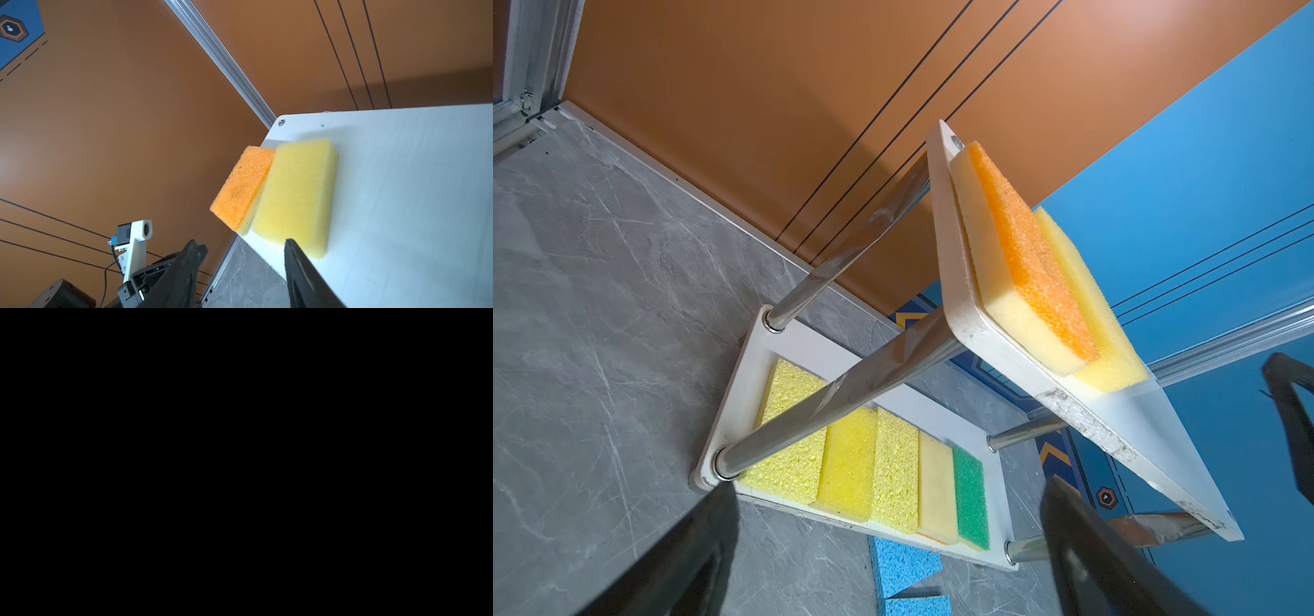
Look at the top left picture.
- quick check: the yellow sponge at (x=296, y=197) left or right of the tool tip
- Right.
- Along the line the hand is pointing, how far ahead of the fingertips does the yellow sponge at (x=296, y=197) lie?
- 0.075 m.
